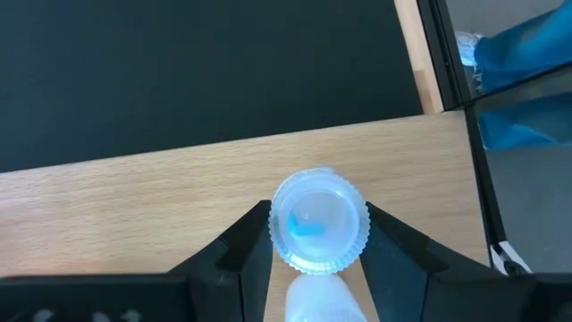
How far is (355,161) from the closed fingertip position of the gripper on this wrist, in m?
0.053

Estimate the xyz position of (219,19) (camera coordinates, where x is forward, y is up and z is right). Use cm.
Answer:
(20.2, 10.1, -4.9)

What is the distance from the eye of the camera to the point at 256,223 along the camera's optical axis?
0.279 ft

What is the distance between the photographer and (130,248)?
149 millimetres

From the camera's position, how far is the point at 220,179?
15.1cm

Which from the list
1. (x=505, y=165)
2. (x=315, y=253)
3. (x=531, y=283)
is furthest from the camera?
(x=505, y=165)

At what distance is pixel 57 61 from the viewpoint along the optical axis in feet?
0.654

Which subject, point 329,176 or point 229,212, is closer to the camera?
point 329,176

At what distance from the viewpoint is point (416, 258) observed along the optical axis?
2.52 inches

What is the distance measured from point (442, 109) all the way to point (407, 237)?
157 millimetres

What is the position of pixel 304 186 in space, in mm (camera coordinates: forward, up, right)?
(90, -7, 5)

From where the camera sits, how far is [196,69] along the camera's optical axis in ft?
0.657

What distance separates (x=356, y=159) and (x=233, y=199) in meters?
0.067

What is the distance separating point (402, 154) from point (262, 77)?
10.7 centimetres

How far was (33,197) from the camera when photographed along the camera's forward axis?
0.495ft

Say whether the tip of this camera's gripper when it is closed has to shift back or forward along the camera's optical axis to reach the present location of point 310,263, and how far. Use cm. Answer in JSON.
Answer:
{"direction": "back", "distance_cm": 2.0}

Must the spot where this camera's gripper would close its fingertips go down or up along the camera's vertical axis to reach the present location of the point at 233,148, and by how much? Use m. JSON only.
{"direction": "up", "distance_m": 0.027}

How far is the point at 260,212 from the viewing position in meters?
0.095

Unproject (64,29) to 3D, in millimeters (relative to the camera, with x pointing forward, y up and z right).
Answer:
(200, 94, -157)

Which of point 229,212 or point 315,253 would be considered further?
point 229,212

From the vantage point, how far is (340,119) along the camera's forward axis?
7.83 inches

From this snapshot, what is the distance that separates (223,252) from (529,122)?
1.005 metres

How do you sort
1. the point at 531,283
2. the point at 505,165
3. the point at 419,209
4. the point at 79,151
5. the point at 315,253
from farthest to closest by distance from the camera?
the point at 505,165, the point at 79,151, the point at 419,209, the point at 315,253, the point at 531,283

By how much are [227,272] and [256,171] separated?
0.095 m

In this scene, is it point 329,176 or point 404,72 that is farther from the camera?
point 404,72

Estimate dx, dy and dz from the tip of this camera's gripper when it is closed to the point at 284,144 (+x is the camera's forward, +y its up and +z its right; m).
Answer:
(0.043, 0.029, -0.012)

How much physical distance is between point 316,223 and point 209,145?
0.086m
